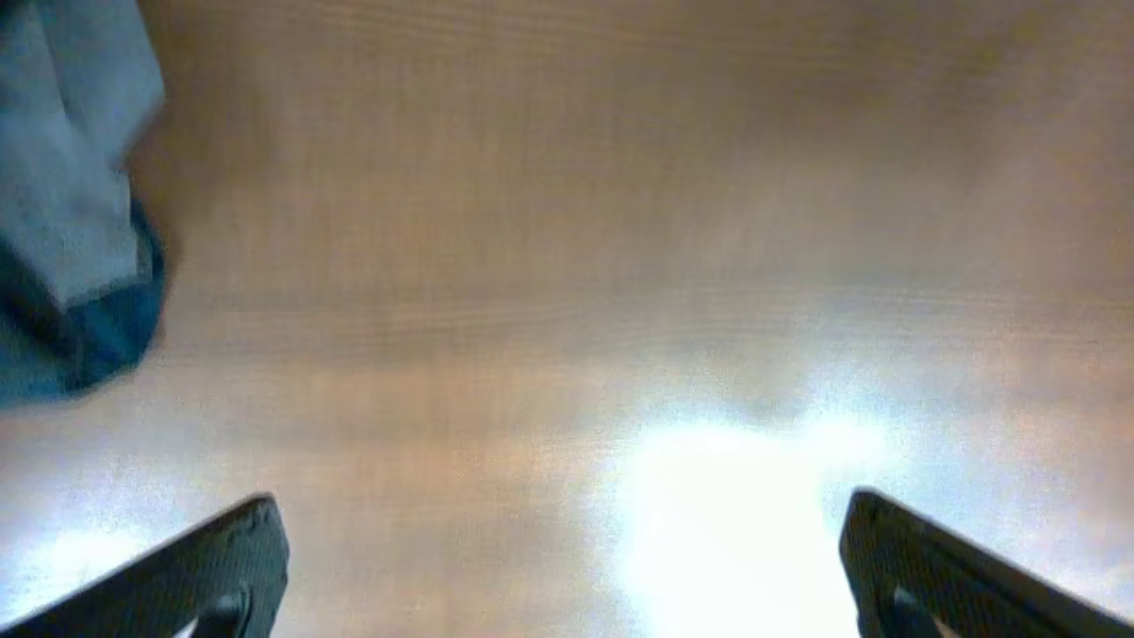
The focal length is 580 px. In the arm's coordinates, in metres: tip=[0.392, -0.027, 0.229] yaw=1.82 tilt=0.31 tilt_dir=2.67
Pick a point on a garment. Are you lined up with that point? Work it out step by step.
Garment: at (80, 77)
Spot straight below the gripper: (478, 285)
Offset right in the image ≈ -0.155 m
Offset up in the image ≈ 0.094 m
Image right, in the arm's axes = (cos(yaw), sin(yaw)) = (cos(1.82), sin(1.82)) = (-0.247, 0.969)
Image up, in the arm's axes = (-sin(yaw), cos(yaw)) = (-0.969, -0.247)
Move = offset right × image right + offset up × image up = -0.155 × (-0.247, 0.969) + 0.094 × (-0.969, -0.247) = (-0.053, -0.173) m
Target = tip + move = (0.392, -0.027) + (-0.053, -0.173) = (0.339, -0.200) m
Length of the move = √((-0.053)² + (-0.173)²) = 0.181 m
Lined up (within 0.02 m)? 0.181 ≥ 0.02, so no
